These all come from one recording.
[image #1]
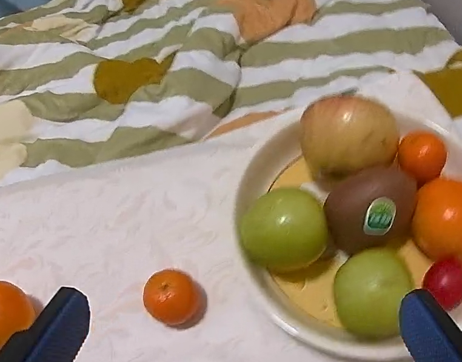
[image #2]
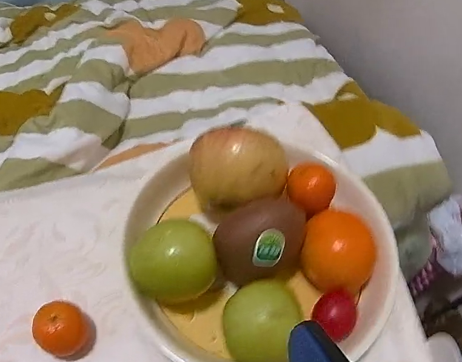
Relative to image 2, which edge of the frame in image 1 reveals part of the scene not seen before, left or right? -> left
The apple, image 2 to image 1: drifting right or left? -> right
